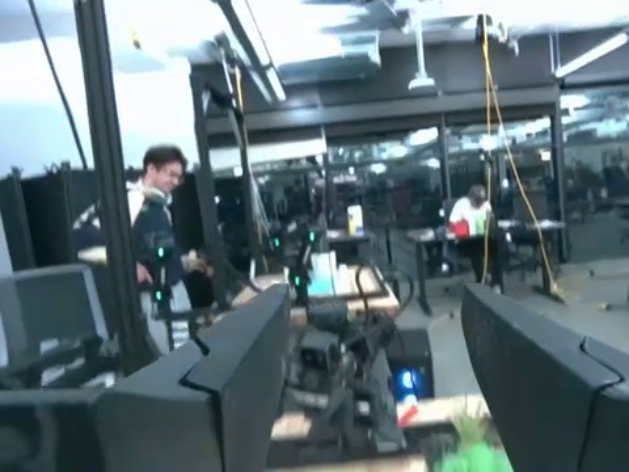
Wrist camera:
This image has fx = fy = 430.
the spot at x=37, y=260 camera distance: 3634 millimeters
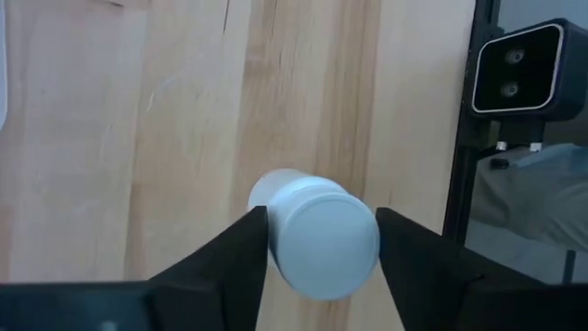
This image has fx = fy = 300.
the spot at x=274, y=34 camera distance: 155 millimeters
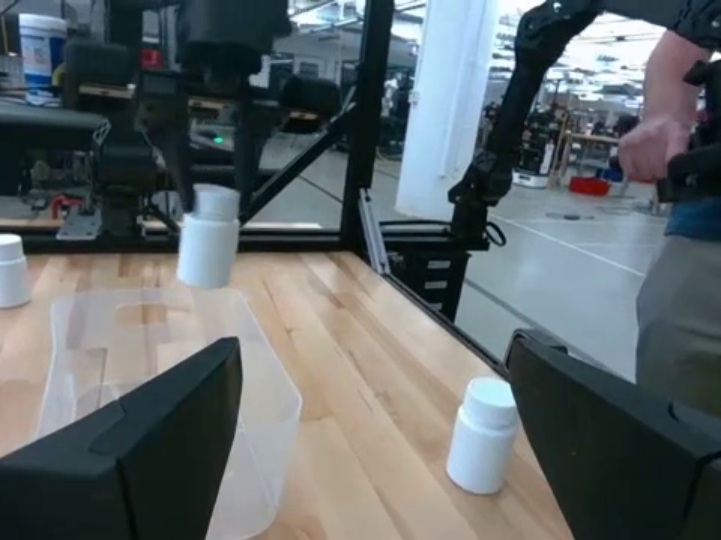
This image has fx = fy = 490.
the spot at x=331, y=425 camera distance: 320 millimeters
